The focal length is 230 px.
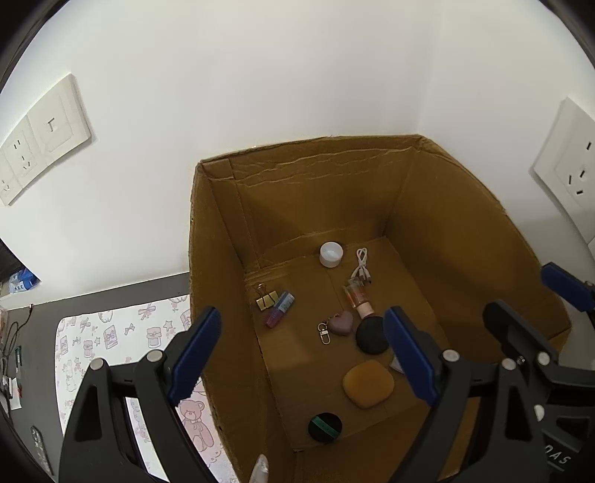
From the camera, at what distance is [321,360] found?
0.283 meters

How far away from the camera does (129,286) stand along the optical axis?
1.167 feet

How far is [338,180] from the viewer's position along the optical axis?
0.908ft

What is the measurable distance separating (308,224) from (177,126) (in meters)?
0.218

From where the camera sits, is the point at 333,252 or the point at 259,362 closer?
the point at 259,362

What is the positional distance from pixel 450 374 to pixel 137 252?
0.406 m

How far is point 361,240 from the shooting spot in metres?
0.395

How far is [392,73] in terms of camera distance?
0.623 ft

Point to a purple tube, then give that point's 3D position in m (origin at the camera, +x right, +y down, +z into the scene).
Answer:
(279,309), at (-0.033, 0.090, 0.314)

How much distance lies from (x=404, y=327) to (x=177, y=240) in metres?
0.330

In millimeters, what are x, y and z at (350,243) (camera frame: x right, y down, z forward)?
(83, -5, 392)

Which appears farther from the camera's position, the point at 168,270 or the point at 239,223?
the point at 168,270

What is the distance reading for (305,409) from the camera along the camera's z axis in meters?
0.243

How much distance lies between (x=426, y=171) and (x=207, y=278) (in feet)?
0.925

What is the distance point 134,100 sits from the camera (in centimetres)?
14.2

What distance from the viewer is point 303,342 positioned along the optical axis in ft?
0.978

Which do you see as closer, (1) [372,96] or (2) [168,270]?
(1) [372,96]

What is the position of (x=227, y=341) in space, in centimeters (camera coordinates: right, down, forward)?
(-5.7, 7.1, 15.3)
